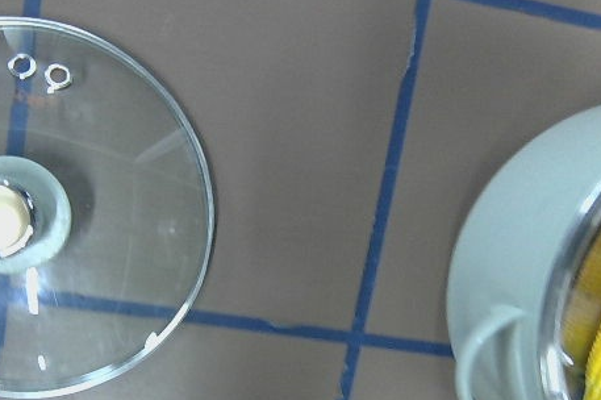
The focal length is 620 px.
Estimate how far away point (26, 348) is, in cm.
40.5
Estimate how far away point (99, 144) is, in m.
0.388
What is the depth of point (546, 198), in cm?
30.7
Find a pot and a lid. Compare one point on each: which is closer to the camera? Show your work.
Pot: pixel (509, 275), depth ≈ 31.3 cm
Lid: pixel (101, 236), depth ≈ 39.8 cm
Compare the depths: 31.3 < 39.8
Closer to the camera: pot
